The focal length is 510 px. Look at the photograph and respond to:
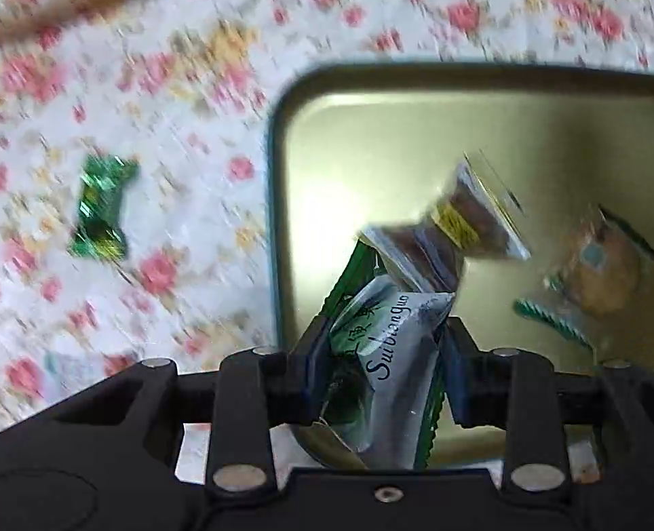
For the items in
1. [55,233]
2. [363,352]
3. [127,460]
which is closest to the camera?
[127,460]

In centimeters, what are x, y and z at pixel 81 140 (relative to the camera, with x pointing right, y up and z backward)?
(-14.7, 6.9, -26.7)

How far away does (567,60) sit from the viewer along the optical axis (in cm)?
28.2

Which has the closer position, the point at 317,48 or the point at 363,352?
the point at 363,352

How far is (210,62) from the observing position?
0.273 m

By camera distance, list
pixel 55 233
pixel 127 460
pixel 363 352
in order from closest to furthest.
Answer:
1. pixel 127 460
2. pixel 363 352
3. pixel 55 233

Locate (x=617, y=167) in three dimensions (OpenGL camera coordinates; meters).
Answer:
(0.182, 0.059, -0.277)

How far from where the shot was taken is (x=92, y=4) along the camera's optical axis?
262 mm

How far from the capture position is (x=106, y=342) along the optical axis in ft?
0.856

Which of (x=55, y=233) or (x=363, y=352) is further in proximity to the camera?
(x=55, y=233)

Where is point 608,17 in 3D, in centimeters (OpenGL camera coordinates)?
(19.6, 17.3, -28.5)

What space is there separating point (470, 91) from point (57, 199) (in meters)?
0.251

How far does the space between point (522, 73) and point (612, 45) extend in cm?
9.4

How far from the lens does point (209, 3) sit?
0.903 feet

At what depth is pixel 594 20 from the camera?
0.932 feet

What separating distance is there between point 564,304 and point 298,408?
0.217 metres

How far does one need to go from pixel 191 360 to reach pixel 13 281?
0.397ft

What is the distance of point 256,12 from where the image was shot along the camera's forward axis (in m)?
0.276

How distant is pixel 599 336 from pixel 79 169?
12.66 inches

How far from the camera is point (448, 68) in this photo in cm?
25.7

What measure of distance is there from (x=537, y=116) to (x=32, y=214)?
0.309 m

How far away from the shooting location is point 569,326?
0.268 m

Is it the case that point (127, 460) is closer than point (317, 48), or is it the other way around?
point (127, 460)
